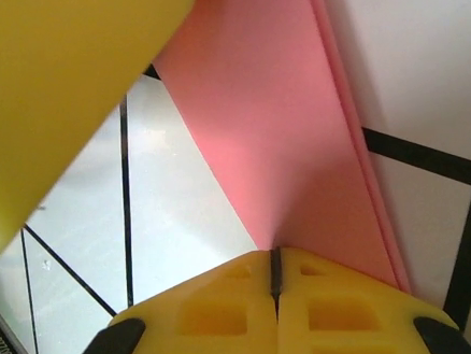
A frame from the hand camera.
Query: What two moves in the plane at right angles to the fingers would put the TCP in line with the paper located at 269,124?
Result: 0.2 cm to the left, 3.3 cm up
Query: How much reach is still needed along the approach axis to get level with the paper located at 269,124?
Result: around 0.8 cm
